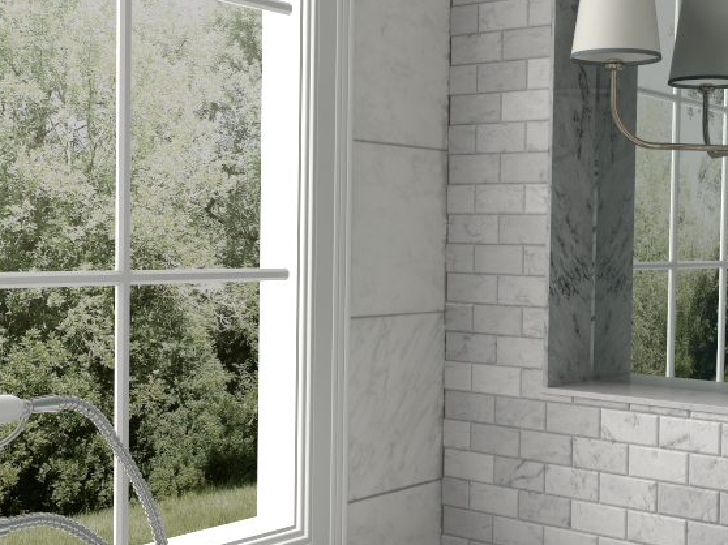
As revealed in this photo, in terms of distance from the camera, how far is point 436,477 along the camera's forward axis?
2.63 meters

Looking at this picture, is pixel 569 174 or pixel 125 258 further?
pixel 569 174

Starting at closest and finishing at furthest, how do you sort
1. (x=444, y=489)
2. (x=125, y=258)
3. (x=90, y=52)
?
(x=125, y=258)
(x=444, y=489)
(x=90, y=52)

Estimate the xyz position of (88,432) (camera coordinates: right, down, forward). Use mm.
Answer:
(-1887, 1097, 8053)

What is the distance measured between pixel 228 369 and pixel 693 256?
22.5 feet

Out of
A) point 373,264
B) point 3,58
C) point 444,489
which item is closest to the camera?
point 373,264

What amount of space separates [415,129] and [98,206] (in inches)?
230

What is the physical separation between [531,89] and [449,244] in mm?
400

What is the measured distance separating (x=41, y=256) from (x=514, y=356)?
19.0ft

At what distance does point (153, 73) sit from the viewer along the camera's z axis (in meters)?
8.37

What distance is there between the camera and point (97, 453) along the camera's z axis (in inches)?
319

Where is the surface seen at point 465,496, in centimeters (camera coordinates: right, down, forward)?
(23, 51, 261)

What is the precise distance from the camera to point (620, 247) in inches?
100

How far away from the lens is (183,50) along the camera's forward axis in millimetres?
8568

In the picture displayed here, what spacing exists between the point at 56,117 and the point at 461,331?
5765mm

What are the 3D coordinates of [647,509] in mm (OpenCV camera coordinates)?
(573, 479, 2304)

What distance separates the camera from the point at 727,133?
2.37 metres

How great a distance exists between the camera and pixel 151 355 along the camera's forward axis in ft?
27.7

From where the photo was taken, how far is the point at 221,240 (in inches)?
350

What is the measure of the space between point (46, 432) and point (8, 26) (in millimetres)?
2645

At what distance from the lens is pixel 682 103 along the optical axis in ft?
7.99

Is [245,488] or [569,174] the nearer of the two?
[569,174]
